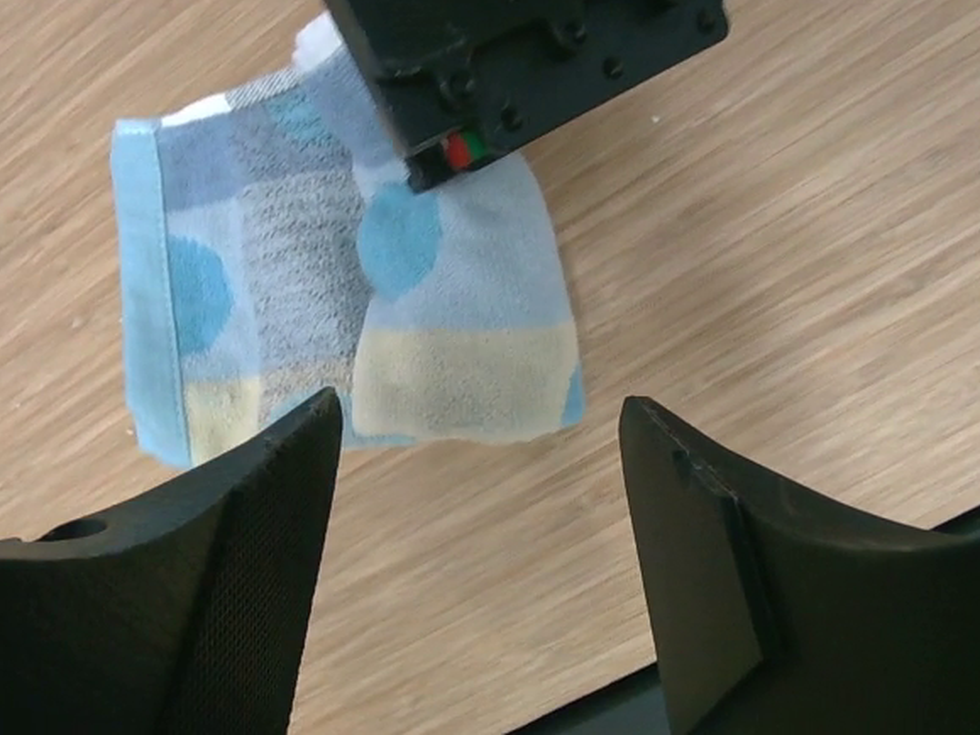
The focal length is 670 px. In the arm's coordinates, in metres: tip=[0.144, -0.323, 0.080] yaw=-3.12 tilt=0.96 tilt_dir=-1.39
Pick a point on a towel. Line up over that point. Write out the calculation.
Towel: at (288, 270)
Where the gripper would land: (530, 402)
Offset right in the image ~ -0.075 m
Offset up in the image ~ 0.042 m
Image right, in the arm's axes = (cos(yaw), sin(yaw)) = (cos(-3.12), sin(-3.12)) = (-1.000, -0.022)
Image up, in the arm's axes = (-sin(yaw), cos(yaw)) = (0.022, -1.000)
Move = offset right * image right + offset up * image up = -0.075 * (-1.000, -0.022) + 0.042 * (0.022, -1.000) = (0.076, -0.040) m
Target = tip + move = (0.144, -0.323) + (0.076, -0.040) = (0.220, -0.363) m
Distance to move = sqrt(0.076**2 + (-0.040)**2) = 0.086 m
Lined up before the move (within 0.02 m)? 0.086 >= 0.02, so no
